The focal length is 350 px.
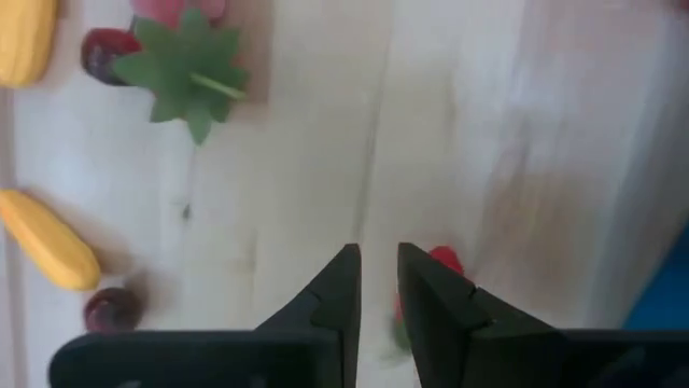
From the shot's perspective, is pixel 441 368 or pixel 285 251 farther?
pixel 285 251

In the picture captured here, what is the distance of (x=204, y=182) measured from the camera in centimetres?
14.7

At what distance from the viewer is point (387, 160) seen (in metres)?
0.13

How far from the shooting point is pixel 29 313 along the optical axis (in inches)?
7.00

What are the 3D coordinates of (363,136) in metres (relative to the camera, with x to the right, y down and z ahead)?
(0.007, -0.023, 0.132)

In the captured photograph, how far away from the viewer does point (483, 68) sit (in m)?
0.12

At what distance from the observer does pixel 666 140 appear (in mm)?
115

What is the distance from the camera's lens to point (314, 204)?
5.52 inches

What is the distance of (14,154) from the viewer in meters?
0.16

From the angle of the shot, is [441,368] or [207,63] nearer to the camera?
[441,368]

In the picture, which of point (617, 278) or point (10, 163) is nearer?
point (617, 278)

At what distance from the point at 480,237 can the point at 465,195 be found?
0.056 feet

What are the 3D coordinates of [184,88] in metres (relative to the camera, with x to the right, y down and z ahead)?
(-0.052, -0.035, 0.113)

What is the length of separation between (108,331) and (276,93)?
0.404 feet

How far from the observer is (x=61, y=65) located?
0.489 feet

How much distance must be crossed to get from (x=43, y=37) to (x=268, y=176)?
4.23 inches

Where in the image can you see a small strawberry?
(444, 262)

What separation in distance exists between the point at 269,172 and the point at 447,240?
75mm
